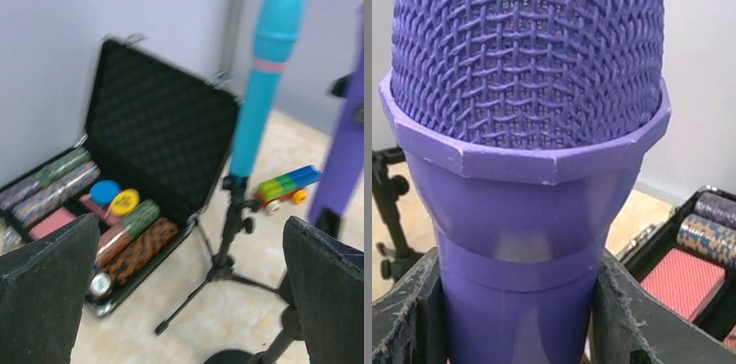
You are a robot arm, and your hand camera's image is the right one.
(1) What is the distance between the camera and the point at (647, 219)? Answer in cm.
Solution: The point at (647, 219) sits about 68.7 centimeters away.
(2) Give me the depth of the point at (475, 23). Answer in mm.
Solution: About 77 millimeters.
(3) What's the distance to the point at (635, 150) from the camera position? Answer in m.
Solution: About 0.088 meters.
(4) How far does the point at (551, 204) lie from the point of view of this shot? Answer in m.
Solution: 0.088 meters, roughly.
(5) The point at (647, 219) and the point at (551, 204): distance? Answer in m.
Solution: 0.612 meters
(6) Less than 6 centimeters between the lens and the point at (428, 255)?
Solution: No.
